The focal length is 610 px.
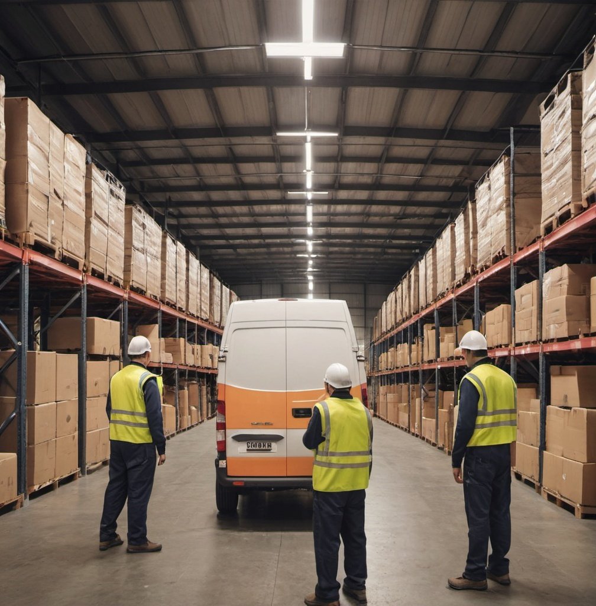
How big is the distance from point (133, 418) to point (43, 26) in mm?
6862

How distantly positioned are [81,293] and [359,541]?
22.6 ft

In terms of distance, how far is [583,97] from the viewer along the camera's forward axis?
6.58m

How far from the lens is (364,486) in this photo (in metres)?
4.17

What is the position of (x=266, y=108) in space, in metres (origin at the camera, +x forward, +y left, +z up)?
(12.16, 0.62, 3.89)

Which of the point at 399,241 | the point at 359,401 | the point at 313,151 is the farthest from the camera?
the point at 399,241

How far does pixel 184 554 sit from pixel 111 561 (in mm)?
605

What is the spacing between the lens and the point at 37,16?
29.4 ft

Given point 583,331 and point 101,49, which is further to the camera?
point 101,49

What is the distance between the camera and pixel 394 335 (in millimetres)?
22656

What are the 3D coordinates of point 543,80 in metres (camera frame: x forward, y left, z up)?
(10.70, -4.31, 3.91)

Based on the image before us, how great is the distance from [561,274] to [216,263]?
22.0 metres

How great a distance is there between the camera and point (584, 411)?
6668 millimetres

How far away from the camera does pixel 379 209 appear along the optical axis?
19.6m

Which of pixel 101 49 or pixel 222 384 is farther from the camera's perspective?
pixel 101 49

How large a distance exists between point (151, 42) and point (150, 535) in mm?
7484

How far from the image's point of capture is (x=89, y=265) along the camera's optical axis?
9.52 metres

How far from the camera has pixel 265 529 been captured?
20.2ft

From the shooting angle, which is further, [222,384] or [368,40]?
[368,40]

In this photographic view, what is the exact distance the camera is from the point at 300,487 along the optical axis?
6156 mm

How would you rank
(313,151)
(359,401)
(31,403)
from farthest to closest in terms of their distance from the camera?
(313,151), (31,403), (359,401)

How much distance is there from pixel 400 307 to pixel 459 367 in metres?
5.86

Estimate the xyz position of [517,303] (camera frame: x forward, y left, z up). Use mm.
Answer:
(9070, -3266, -13)
